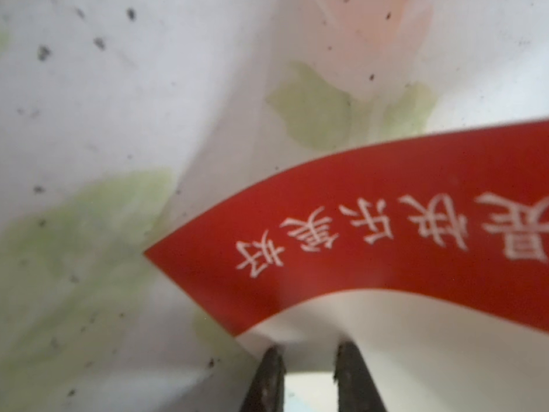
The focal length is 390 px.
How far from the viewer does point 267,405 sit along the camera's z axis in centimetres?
8.1

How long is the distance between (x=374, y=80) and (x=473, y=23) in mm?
41

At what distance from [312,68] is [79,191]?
50 millimetres

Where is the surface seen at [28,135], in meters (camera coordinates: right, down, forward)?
(-0.037, -0.011, 0.064)

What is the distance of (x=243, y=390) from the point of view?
102 millimetres

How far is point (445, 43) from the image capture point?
0.102m

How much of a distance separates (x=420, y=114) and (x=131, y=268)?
0.262ft

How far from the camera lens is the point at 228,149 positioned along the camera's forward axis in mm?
80

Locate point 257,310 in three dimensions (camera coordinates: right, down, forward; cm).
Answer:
(-0.3, 2.0, 8.6)

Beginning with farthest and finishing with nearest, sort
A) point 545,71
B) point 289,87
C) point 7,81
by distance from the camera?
point 545,71, point 289,87, point 7,81

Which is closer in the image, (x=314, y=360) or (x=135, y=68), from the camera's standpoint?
(x=135, y=68)

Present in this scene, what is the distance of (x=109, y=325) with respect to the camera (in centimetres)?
8.1

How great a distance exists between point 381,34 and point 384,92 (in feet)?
0.044

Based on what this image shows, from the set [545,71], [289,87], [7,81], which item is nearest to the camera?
[7,81]

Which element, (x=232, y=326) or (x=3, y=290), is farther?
(x=232, y=326)

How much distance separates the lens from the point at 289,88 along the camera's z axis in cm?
8.3

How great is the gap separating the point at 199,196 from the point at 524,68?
0.117 m

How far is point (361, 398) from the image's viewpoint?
8.0 cm

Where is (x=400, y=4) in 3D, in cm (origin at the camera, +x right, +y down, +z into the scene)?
(3.2, -4.7, 9.0)

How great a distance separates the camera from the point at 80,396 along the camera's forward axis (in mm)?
82

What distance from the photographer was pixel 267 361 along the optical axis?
93 millimetres

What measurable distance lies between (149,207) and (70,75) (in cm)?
2.5
